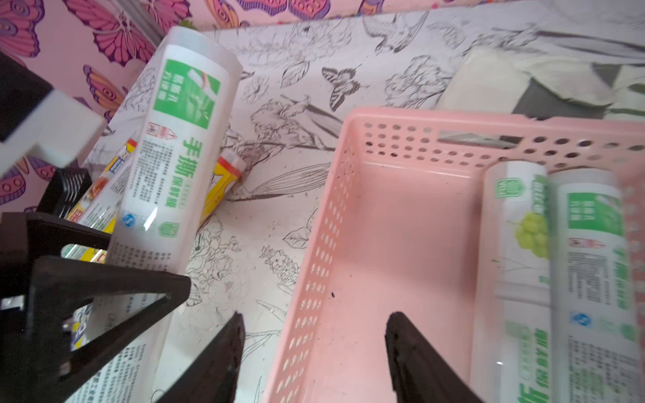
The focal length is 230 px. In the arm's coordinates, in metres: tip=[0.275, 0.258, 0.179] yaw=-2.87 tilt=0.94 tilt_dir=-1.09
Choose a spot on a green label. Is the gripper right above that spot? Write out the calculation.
Green label: at (174, 157)
Spot straight below the gripper: (358, 320)
Offset right in the image ≈ -0.083 m
Offset up in the image ≈ 0.081 m
Image right, in the arm's axes = (cos(yaw), sin(yaw)) = (cos(-2.87), sin(-2.87)) = (-0.963, -0.268)
Image up, in the arm's axes = (-sin(yaw), cos(yaw)) = (0.268, -0.963)
Move = offset right × image right + offset up × image up = -0.083 × (-0.963, -0.268) + 0.081 × (0.268, -0.963) = (0.102, -0.056) m
New position = tip + move = (0.275, 0.258) + (0.102, -0.056) = (0.377, 0.202) m
Length of the move = √(0.102² + (-0.056)²) = 0.116 m
Lined up (within 0.02 m)? 0.116 ≥ 0.02, so no
